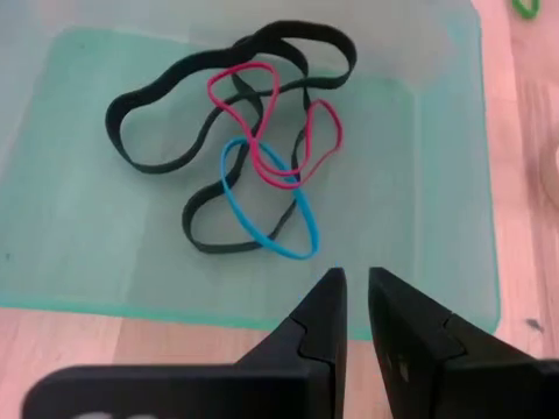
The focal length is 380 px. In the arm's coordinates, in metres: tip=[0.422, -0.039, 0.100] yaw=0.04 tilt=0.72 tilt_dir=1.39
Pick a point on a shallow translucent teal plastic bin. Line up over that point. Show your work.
Shallow translucent teal plastic bin: at (66, 242)
Where the gripper would land: (305, 313)
Offset right in the picture ≈ -0.125 m
Offset up in the picture ≈ 0.034 m
Picture right, in the arm's axes = (cos(yaw), sin(yaw)) = (cos(0.04), sin(0.04)) = (0.999, 0.040)
Picture up, in the arm's axes = (-sin(yaw), cos(yaw)) = (-0.040, 0.999)
Move = offset right · picture right + offset up · picture up = -0.125 · (0.999, 0.040) + 0.034 · (-0.040, 0.999) = (-0.126, 0.029) m
Target = tip + move = (0.422, -0.039) + (-0.126, 0.029) = (0.296, -0.010) m
Distance to move = √((-0.126)² + 0.029²) = 0.129 m
Lined up already (within 0.02 m)? 0.129 ≥ 0.02, so no
